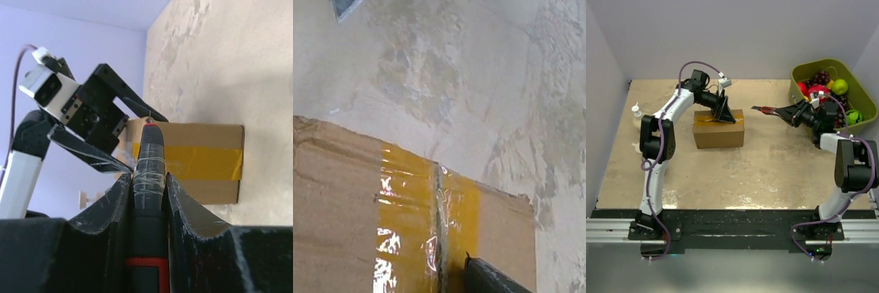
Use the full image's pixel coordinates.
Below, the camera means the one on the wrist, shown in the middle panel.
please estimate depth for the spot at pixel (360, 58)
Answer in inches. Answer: 13.2
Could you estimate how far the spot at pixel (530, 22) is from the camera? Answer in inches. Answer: 20.6
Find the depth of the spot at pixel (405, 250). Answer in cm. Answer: 13.7
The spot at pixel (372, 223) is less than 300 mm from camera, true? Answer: yep
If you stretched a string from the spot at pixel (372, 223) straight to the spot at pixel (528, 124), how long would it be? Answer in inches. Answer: 13.7
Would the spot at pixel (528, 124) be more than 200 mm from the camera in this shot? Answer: yep
